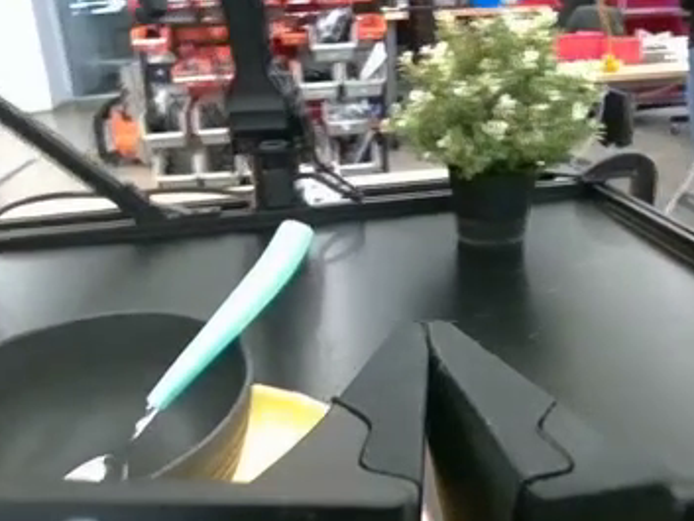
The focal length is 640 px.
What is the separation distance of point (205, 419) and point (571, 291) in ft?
1.06

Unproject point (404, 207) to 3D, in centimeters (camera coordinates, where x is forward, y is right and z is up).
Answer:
(70.7, 6.4, 5.9)

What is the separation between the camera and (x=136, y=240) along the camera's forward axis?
0.67 m

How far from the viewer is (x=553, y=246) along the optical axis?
23.44 inches

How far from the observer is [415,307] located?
0.50 meters

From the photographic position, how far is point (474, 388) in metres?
0.08

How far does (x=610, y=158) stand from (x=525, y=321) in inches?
13.28

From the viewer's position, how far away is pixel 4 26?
14.412 feet

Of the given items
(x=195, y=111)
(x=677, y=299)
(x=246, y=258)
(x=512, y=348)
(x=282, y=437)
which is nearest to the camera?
(x=282, y=437)

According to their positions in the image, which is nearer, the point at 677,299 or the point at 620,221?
the point at 677,299

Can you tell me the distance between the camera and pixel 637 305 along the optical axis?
1.592 feet

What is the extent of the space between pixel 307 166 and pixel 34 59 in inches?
180.76

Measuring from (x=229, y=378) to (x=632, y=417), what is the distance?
232 mm

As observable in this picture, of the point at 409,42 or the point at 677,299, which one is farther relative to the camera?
the point at 409,42

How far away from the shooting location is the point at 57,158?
65.6 centimetres

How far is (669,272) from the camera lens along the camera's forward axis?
530 mm

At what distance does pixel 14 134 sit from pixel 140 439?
0.45m

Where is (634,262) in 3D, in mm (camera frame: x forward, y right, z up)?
(554, 253, -2)

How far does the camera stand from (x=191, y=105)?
2313 millimetres

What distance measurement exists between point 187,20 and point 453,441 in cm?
233.1

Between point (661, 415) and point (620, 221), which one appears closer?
point (661, 415)

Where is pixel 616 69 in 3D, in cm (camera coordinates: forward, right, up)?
(229.4, 99.4, 70.4)

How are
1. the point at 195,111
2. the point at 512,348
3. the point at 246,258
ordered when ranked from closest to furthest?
the point at 512,348, the point at 246,258, the point at 195,111
